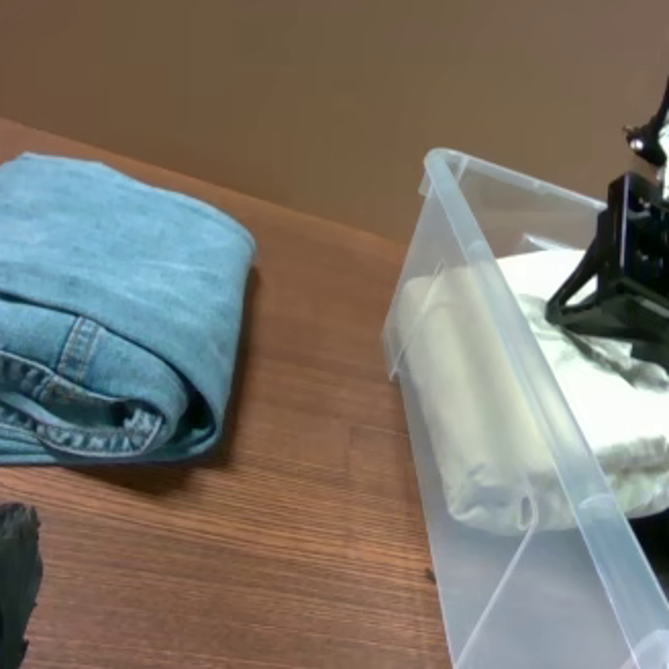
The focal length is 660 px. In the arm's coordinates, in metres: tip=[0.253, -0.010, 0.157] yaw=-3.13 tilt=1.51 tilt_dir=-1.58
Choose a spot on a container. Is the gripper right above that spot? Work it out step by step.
Container: at (555, 600)
Where the gripper would land: below the picture
Gap right in the picture ≈ 0.097 m
Gap up in the picture ≈ 0.071 m
Picture right, in the arm's axes = (cos(yaw), sin(yaw)) = (cos(-3.13), sin(-3.13)) = (-1.000, -0.012)
Picture up, in the arm's axes = (-sin(yaw), cos(yaw)) = (0.012, -1.000)
Move = gap right * picture right + gap up * picture up = 0.097 * (-1.000, -0.012) + 0.071 * (0.012, -1.000) = (-0.096, -0.072) m
Target = tip + move = (0.253, -0.010) + (-0.096, -0.072) = (0.157, -0.082) m
Length of the move = sqrt((-0.096)^2 + (-0.072)^2) = 0.120 m
Lined up (within 0.02 m)? 0.120 >= 0.02, so no
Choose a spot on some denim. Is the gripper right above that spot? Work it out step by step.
Denim: at (29, 349)
Where the gripper would land: below the picture
Gap right in the picture ≈ -0.107 m
Gap up in the picture ≈ 0.167 m
Picture right, in the arm's axes = (cos(yaw), sin(yaw)) = (cos(-3.13), sin(-3.13)) = (-1.000, -0.012)
Picture up, in the arm's axes = (-sin(yaw), cos(yaw)) = (0.012, -1.000)
Move = gap right * picture right + gap up * picture up = -0.107 * (-1.000, -0.012) + 0.167 * (0.012, -1.000) = (0.109, -0.166) m
Target = tip + move = (0.253, -0.010) + (0.109, -0.166) = (0.362, -0.176) m
Length of the move = sqrt(0.109^2 + (-0.166)^2) = 0.199 m
Lined up (within 0.02 m)? 0.199 >= 0.02, so no
